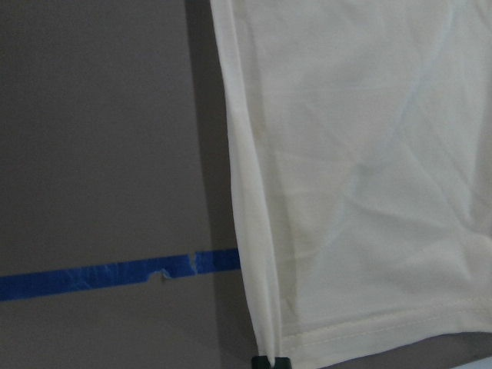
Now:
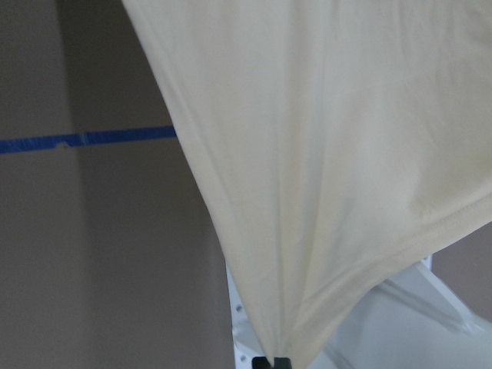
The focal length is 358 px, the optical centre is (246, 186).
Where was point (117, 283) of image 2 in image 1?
out of view
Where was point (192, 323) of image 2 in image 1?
out of view
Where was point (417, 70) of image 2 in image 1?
out of view
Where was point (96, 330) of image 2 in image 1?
out of view
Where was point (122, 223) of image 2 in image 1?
out of view
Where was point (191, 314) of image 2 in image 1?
out of view
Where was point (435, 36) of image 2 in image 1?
out of view
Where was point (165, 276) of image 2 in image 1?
out of view
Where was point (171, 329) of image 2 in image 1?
out of view
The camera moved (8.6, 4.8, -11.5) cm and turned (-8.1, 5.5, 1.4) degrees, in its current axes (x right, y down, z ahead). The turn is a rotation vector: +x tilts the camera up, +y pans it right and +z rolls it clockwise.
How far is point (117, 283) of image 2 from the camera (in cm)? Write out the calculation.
Match in image 1: out of view, so can't triangulate
Depth ≈ 30.5 cm
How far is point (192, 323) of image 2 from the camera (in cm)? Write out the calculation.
Match in image 1: out of view, so can't triangulate
Depth ≈ 33.6 cm
